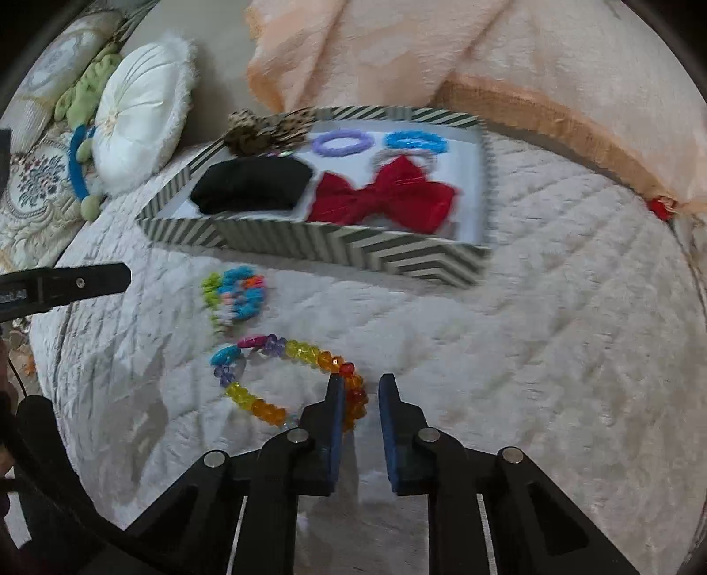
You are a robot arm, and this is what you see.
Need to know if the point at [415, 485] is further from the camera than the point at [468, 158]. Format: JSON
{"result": false}
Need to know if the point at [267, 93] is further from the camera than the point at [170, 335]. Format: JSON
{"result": true}
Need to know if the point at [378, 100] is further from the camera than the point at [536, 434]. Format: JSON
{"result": true}
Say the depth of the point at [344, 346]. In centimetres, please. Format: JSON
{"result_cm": 14.6}
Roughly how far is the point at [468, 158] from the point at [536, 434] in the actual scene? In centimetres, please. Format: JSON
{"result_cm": 25.6}
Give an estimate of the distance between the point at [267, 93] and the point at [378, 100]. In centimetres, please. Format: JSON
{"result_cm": 19.0}
